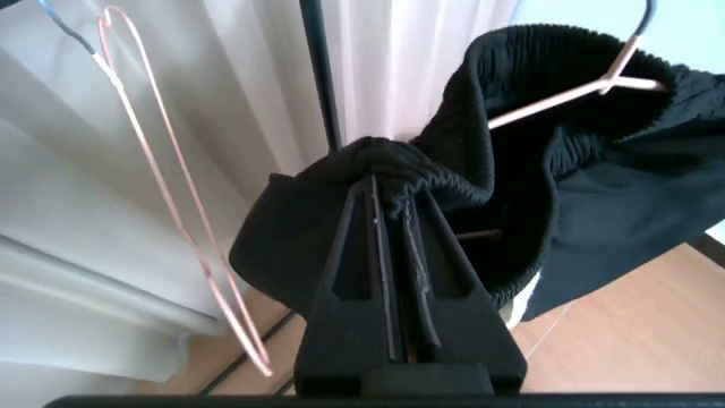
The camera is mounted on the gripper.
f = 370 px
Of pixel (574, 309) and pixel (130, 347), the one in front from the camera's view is pixel (130, 347).
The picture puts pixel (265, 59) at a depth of 769 mm.
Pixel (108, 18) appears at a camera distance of 468 mm.
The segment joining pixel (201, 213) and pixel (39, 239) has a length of 338 mm.
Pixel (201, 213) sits 920 mm from the camera.
